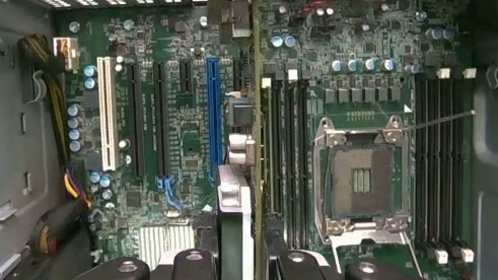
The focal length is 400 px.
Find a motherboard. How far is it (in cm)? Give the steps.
Position in the image: (362, 149)
Edge pixels: (69, 130), (469, 130)
Size in the image = 469 - 69 = 400 px
True size ≈ 31.6 cm
Depth = focal length · true size / size in the image = 400 · 31.6 / 400 = 31.6 cm
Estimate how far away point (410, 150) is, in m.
0.32
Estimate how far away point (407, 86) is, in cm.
31.5
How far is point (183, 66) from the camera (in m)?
0.30
